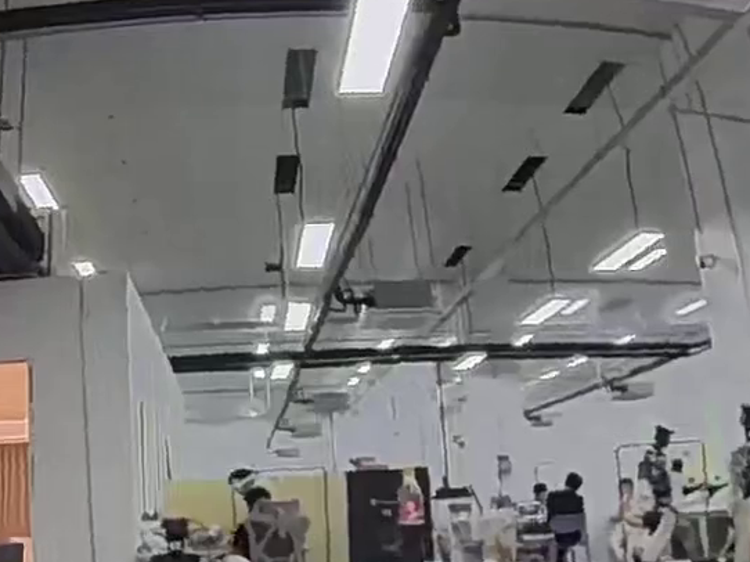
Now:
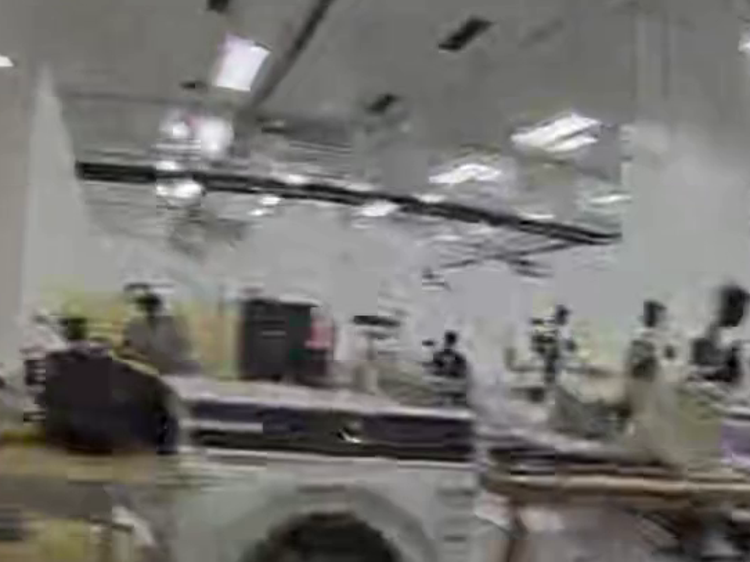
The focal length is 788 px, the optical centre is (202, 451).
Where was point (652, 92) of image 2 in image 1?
[712, 191]
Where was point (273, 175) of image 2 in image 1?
[363, 343]
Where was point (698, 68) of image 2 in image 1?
out of view
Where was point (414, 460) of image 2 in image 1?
out of view
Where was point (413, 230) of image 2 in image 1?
[509, 375]
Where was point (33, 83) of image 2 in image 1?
[119, 286]
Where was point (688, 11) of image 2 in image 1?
[728, 103]
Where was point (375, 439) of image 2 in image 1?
out of view
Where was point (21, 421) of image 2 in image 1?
out of view
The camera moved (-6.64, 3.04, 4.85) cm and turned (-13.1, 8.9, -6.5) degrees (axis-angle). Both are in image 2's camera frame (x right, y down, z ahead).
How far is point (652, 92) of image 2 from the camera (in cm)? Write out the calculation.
In image 1: (712, 191)
Lens distortion: too large to triangulate
Depth by eye ≈ 576.7 cm
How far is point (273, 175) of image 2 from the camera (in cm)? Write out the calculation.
In image 1: (363, 343)
Lens distortion: too large to triangulate
Depth by eye ≈ 813.2 cm
